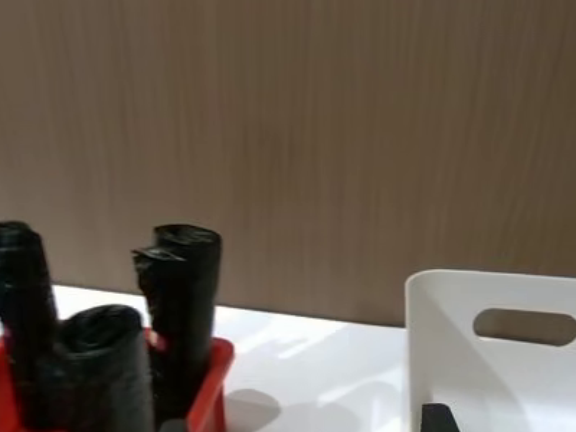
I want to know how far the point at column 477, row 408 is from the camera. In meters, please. Looks like 0.446 m.
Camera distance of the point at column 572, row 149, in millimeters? I'd estimate 463 mm.
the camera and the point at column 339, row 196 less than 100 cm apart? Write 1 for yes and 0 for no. 1
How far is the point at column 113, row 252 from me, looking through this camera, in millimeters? 609 mm from the camera.
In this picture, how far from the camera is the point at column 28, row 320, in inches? 15.2 in from the camera.
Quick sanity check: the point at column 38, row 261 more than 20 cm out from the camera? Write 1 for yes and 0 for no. 1
